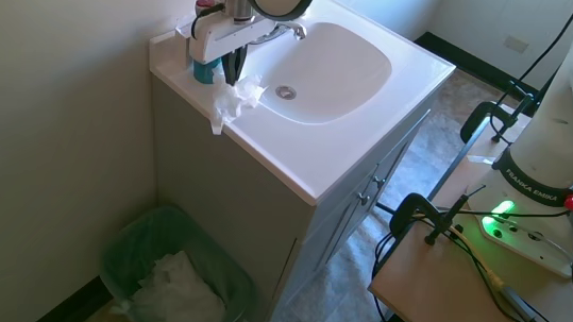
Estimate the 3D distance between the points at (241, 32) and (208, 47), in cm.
7.9
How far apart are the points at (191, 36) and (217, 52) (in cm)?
5.6
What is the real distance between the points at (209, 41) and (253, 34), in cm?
11.3
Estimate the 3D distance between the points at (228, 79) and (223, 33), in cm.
13.4
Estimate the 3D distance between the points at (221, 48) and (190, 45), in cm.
5.6
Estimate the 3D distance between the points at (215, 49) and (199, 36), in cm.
4.4
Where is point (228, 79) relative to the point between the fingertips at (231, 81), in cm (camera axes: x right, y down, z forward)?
-0.6, -0.4, -1.3
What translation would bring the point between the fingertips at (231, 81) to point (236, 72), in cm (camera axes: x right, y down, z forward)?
1.2, -1.6, -2.2
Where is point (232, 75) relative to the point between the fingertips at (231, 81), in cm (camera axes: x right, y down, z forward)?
0.4, -0.9, -2.9
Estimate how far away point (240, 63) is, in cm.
83.4
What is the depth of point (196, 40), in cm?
71.7
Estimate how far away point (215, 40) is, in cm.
73.0
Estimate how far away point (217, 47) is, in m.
0.74
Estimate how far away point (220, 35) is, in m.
0.74
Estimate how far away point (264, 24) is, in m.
0.81
